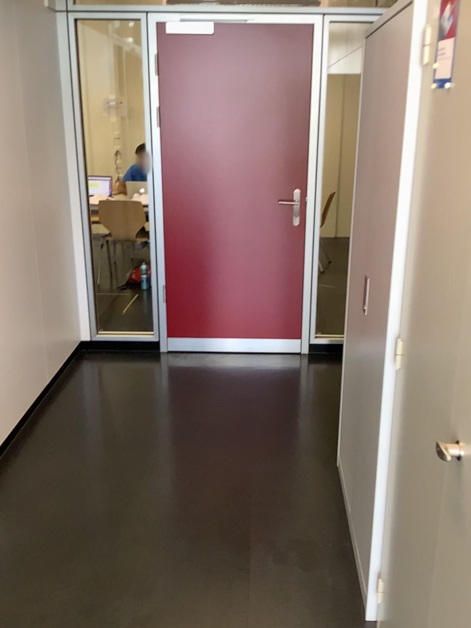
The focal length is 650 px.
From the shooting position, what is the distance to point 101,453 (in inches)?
124

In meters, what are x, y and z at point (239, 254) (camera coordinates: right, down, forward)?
(0.03, -0.40, 4.32)

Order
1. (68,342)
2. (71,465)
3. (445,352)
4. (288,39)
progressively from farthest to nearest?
(68,342) > (288,39) > (71,465) > (445,352)

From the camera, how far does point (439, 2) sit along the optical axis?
1434mm

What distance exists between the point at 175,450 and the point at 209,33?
8.03ft

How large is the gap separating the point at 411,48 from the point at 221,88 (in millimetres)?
2555

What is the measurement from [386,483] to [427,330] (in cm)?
60

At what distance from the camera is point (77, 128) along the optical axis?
4.11 metres

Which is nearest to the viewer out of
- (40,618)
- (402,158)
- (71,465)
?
(402,158)

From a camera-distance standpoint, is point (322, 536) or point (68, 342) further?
point (68, 342)

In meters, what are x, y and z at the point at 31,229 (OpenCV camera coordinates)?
(-1.07, -0.44, 3.45)

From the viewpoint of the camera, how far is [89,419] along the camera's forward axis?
137 inches

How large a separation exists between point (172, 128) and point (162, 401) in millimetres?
1695

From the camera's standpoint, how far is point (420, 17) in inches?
61.5

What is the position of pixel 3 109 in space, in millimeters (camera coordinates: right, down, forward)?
(-1060, -934, 3010)

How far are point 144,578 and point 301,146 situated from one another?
2781 millimetres

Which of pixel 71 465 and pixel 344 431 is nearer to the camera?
pixel 344 431

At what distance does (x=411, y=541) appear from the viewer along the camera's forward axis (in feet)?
5.45

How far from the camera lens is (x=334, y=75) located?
4050mm

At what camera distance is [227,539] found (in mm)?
2509

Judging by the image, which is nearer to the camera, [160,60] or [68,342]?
[160,60]

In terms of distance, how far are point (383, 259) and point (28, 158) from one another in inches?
80.1

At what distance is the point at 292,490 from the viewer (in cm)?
284
